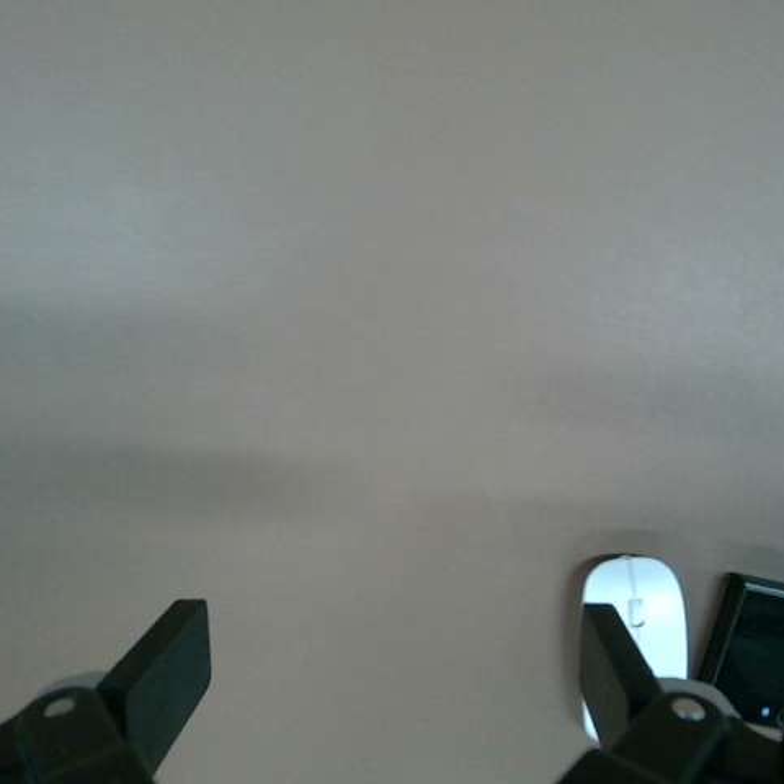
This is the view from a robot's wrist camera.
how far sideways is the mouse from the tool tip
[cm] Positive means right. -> 12.1
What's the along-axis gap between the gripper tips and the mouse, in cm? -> 17.5
